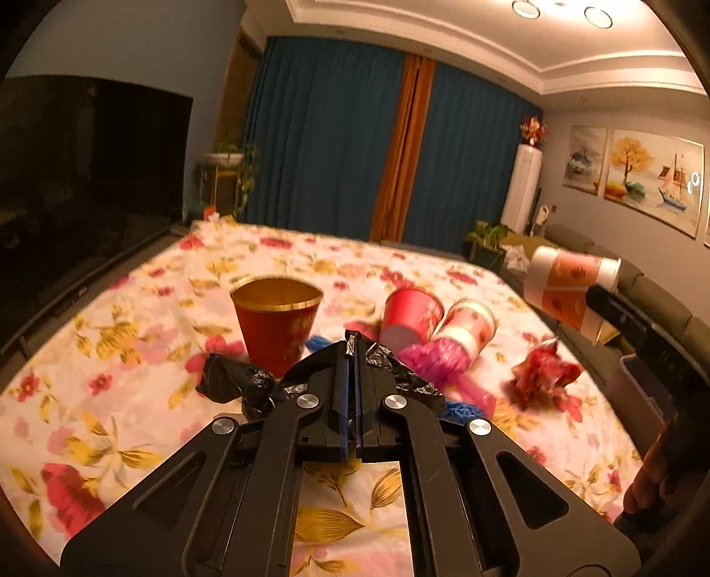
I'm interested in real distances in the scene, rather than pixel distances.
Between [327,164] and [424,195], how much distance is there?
1.174 metres

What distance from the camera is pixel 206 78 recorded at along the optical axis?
139.6 centimetres

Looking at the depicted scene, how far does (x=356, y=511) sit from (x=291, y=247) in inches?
20.10

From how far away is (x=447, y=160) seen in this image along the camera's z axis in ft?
9.244

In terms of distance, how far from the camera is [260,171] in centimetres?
282.4

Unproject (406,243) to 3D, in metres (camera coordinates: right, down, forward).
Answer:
(0.661, -0.475, 3.227)

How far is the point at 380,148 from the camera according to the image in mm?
2780

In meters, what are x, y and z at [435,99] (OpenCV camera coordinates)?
(0.969, -2.132, 2.512)

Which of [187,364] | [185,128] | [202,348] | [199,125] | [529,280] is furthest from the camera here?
[199,125]

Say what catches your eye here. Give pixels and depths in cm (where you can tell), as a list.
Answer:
- red-and-gold cup (277, 322): 21.4 cm
- counter (132, 311): 26.9 cm
- black plastic bag (239, 384)
- blue foam net (462, 411)

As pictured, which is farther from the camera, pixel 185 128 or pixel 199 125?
pixel 199 125

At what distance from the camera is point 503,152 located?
8.967ft

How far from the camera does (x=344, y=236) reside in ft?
10.448

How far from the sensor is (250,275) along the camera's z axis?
0.422m

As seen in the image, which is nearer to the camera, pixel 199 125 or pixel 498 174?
pixel 199 125

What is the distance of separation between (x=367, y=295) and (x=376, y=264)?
14.3 centimetres

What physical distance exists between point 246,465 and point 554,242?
10.372 feet

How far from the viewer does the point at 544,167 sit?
8.537 ft
